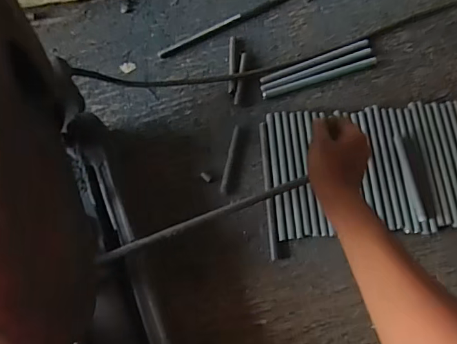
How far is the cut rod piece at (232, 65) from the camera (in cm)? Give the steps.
Endpoints: (232, 36), (231, 94)
True size ~ 9.7 cm
Apparent size = sqrt((232 - 231)**2 + (94 - 36)**2) = 58 px
Focal length ~ 430 px
Depth = focal length * true size / apparent size = 430 * 9.7 / 58 = 71.9 cm
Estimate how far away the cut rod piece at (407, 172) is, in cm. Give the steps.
Endpoints: (392, 108), (422, 234)
True size ~ 19.0 cm
Apparent size = sqrt((422 - 392)**2 + (234 - 108)**2) = 130 px
Depth = focal length * true size / apparent size = 430 * 19.0 / 130 = 62.8 cm
